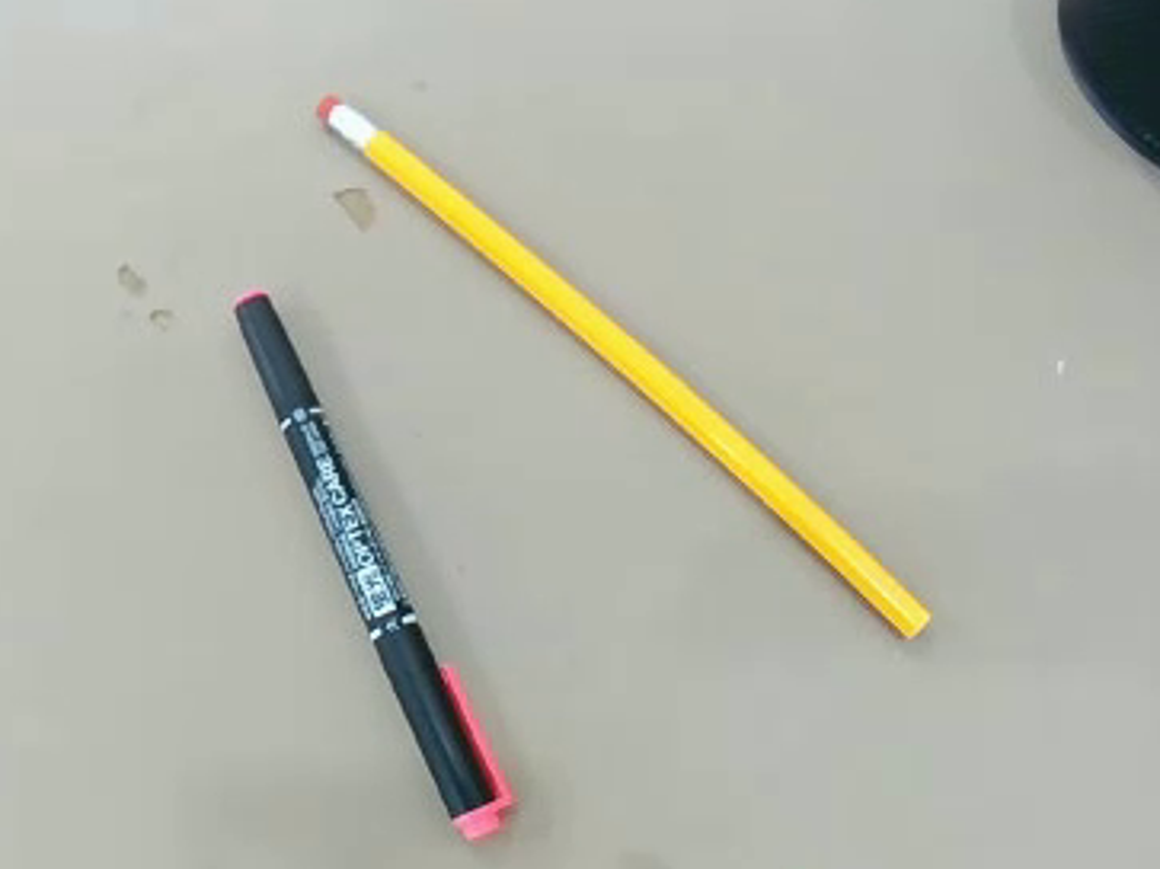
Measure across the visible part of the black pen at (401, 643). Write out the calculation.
Physical size ≈ 13.2 cm
Edges: (240, 306), (492, 833)
Size in the image = √((492 - 240)² + (833 - 306)²) = 584 px
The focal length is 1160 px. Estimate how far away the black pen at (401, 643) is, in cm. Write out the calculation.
Depth = focal length × physical size / size in the image = 1160 × 13.2 / 584 = 26.2 cm
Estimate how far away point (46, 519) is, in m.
0.27
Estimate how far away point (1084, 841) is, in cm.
22.6
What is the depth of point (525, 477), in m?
0.26
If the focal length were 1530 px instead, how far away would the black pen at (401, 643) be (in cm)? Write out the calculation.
Depth = focal length × physical size / size in the image = 1530 × 13.2 / 584 = 34.6 cm
